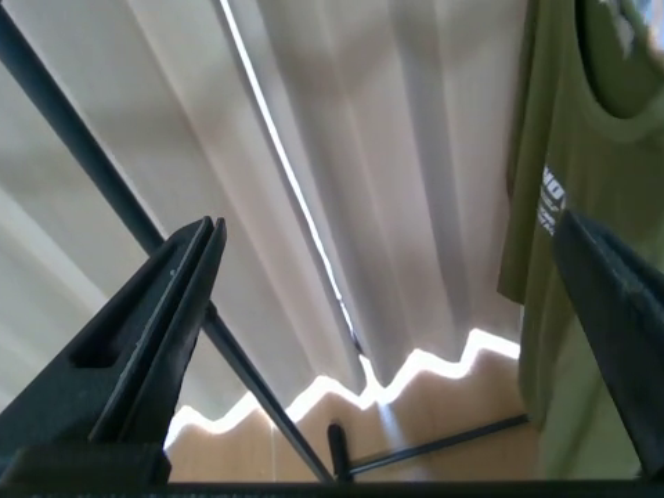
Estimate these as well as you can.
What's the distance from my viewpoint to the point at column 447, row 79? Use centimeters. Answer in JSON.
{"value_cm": 61.0}

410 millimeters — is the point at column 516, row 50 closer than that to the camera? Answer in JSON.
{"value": false}

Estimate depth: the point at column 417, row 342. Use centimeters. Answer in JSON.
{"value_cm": 108.3}

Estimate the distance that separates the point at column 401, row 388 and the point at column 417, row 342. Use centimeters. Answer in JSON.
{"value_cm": 14.3}

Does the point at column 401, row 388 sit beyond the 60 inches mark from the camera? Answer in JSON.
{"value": false}

